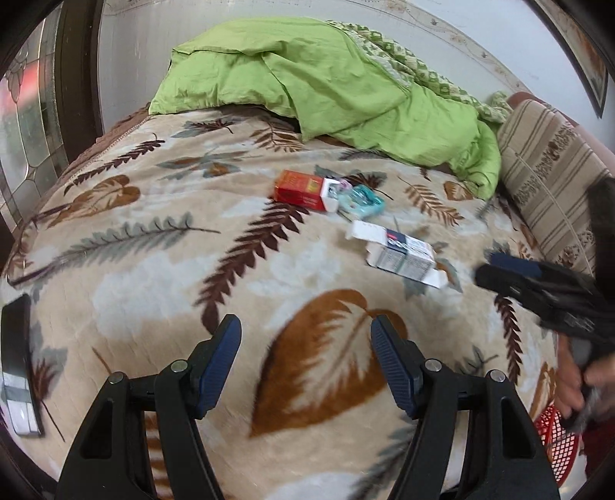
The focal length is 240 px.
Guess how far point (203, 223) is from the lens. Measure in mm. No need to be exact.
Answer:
approx. 262 millimeters
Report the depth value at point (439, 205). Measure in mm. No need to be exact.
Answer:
approx. 444 millimeters
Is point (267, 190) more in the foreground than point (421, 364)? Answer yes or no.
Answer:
no
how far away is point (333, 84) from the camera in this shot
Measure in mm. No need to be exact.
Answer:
approx. 431 millimeters
